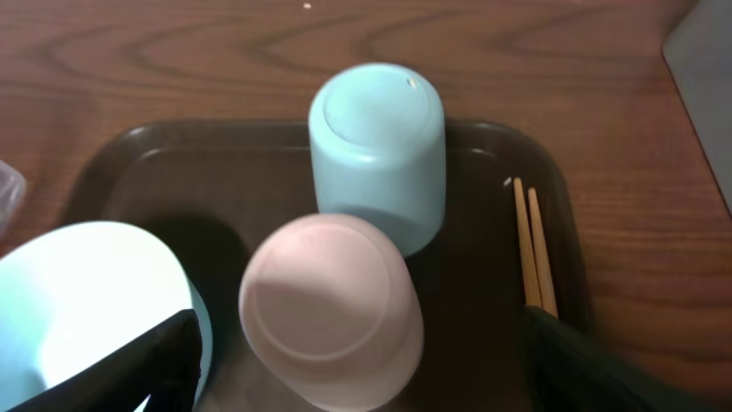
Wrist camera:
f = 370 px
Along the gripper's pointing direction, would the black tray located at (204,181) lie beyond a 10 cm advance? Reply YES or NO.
YES

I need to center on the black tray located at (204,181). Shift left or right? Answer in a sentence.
The black tray located at (204,181) lies to the gripper's left.

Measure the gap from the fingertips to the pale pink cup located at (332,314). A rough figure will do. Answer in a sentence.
Right now, the pale pink cup located at (332,314) is 2 cm from the gripper tips.

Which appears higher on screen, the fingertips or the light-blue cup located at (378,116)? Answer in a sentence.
In the image, the light-blue cup located at (378,116) appears higher than the fingertips.

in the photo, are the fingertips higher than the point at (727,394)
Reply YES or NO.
YES.

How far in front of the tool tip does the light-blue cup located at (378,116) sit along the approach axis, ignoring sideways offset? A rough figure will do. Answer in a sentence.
The forward distance from the fingertips along the gripper's axis to the light-blue cup located at (378,116) is 8 cm.

